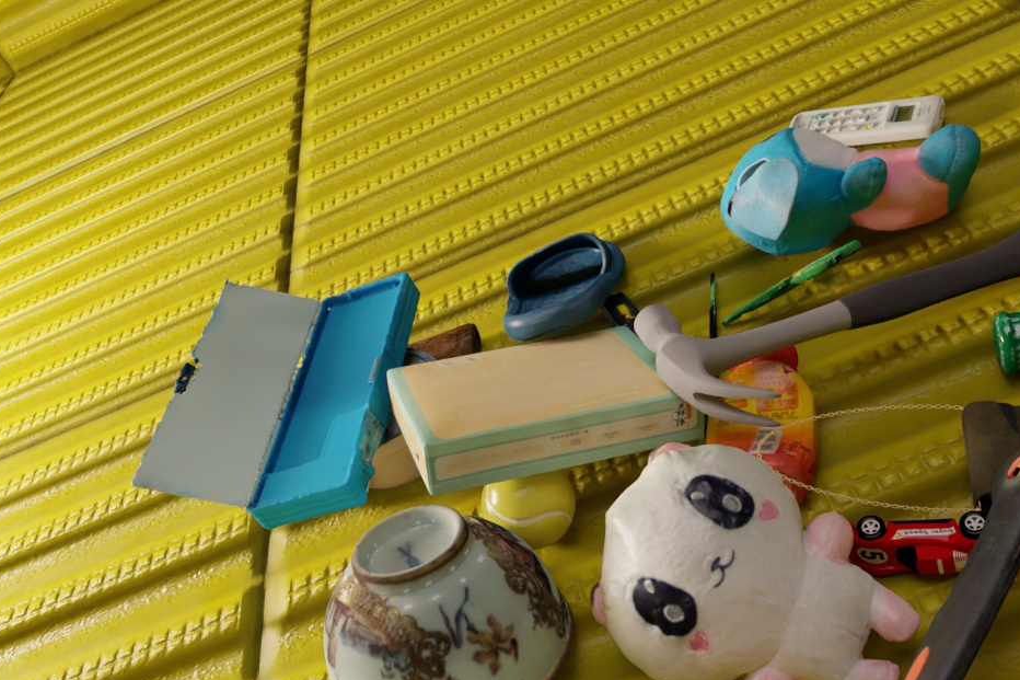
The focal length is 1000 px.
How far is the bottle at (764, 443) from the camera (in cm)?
67.8
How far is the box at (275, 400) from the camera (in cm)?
79.9
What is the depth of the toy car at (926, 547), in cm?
56.7
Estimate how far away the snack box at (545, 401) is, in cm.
71.3
